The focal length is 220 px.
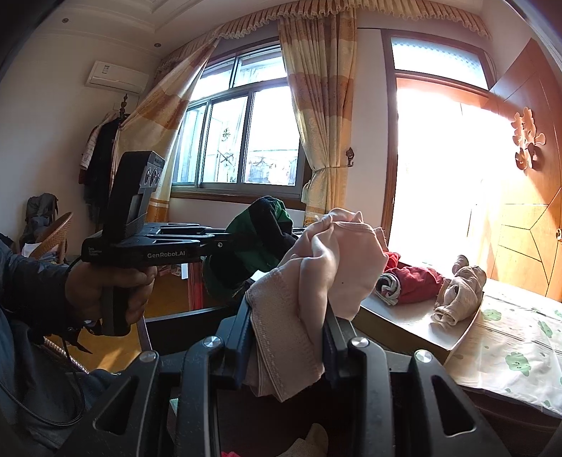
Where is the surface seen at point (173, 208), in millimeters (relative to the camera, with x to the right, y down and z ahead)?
(-1097, -215, 2050)

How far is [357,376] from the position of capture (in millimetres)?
61

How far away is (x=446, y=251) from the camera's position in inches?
42.92

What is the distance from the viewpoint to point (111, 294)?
0.178 meters

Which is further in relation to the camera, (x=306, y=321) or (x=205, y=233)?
(x=205, y=233)

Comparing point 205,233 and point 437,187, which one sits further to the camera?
point 437,187

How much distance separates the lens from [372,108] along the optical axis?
117.8cm

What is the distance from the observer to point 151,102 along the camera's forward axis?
1525 mm

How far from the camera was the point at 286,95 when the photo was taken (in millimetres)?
1505

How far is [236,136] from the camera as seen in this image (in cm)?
177.7

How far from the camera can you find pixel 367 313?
201 mm

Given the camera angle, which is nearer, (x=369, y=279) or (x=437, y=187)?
(x=369, y=279)

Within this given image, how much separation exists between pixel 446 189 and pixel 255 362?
4.801 ft

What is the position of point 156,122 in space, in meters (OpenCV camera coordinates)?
(-1.119, -0.979, 1.584)

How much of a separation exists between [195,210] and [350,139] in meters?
1.409

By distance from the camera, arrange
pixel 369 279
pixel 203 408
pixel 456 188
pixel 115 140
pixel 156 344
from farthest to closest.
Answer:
1. pixel 115 140
2. pixel 456 188
3. pixel 156 344
4. pixel 369 279
5. pixel 203 408

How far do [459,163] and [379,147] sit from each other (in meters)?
0.558

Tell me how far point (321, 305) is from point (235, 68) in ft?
7.596

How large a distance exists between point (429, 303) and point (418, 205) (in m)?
1.119

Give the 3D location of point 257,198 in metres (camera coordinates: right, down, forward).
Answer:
(-0.171, -0.219, 1.561)

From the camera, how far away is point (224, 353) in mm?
72

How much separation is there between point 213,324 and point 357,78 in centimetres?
159.4

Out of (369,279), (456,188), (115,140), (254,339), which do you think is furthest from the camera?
(115,140)
